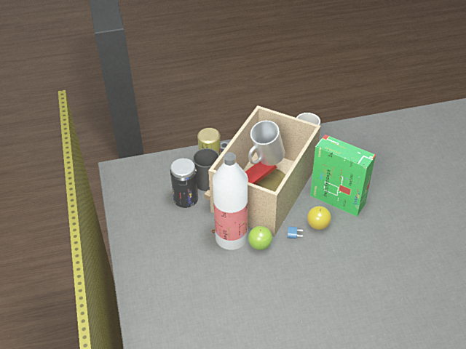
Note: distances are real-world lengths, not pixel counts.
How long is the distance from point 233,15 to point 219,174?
282.6cm

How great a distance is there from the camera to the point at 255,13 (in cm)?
419.8

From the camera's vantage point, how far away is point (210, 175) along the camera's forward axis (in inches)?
67.21

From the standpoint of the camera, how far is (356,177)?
1702mm

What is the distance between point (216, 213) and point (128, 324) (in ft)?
1.160

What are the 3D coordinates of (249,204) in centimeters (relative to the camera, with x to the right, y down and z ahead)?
(4.4, 8.1, 171.2)

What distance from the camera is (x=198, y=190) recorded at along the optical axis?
187.9 cm

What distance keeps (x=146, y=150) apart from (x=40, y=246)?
747mm

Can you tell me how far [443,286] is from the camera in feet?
5.366

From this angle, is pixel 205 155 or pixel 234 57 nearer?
pixel 205 155

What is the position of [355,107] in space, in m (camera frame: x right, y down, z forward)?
(0.679, -0.373, 3.522)

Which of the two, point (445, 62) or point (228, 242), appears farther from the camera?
point (445, 62)

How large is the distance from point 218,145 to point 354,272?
54.0cm

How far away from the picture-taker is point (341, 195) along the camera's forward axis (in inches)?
70.16

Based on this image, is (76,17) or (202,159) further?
(76,17)

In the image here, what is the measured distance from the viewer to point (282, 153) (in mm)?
1817

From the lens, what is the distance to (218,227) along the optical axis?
168.3 cm
